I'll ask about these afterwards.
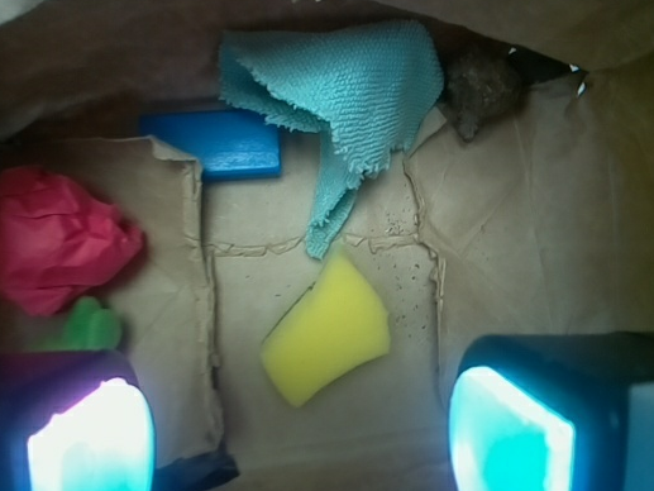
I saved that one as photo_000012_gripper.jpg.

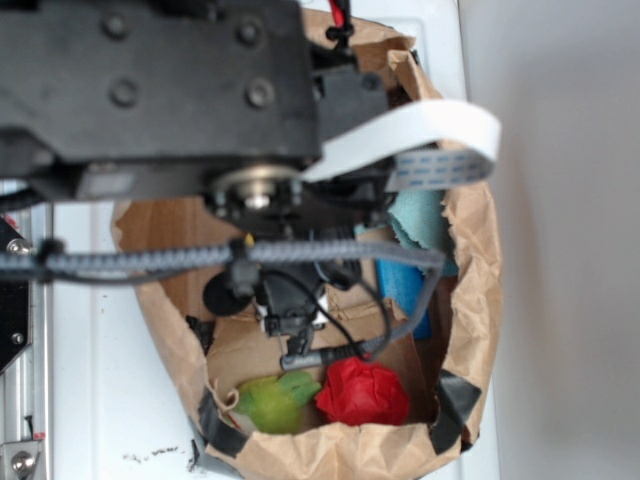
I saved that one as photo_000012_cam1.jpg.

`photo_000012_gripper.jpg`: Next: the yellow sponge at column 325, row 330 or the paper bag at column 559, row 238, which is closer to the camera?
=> The yellow sponge.
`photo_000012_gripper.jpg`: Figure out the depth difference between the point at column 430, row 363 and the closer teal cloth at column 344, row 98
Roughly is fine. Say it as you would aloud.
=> Five centimetres.
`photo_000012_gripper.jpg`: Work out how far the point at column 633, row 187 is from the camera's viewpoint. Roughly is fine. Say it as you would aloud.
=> Sixteen centimetres.
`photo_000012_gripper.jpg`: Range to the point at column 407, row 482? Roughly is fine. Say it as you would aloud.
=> Nineteen centimetres.
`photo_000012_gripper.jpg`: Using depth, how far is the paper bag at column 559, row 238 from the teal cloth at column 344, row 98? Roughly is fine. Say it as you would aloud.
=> Twelve centimetres.
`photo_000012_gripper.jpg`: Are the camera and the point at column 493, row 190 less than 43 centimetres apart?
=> Yep.
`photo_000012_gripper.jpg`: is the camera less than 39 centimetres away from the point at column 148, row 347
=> Yep.
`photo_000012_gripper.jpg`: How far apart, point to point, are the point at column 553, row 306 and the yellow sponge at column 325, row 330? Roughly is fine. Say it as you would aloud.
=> Eleven centimetres.
